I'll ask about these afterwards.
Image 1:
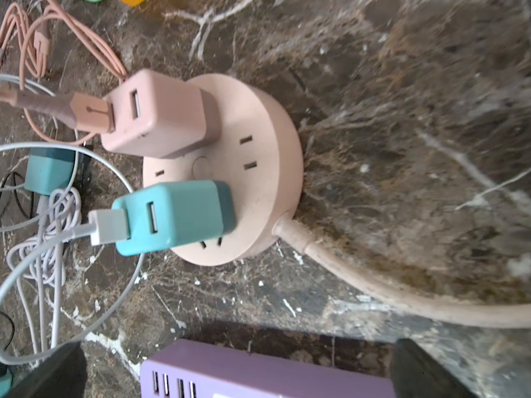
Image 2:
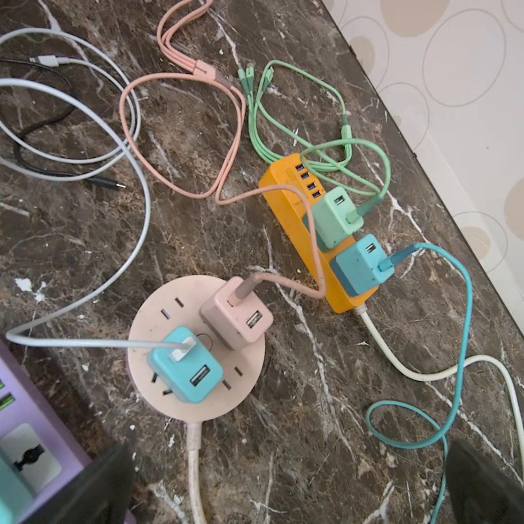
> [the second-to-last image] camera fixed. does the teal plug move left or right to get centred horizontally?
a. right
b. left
a. right
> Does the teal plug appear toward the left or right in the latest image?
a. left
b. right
b. right
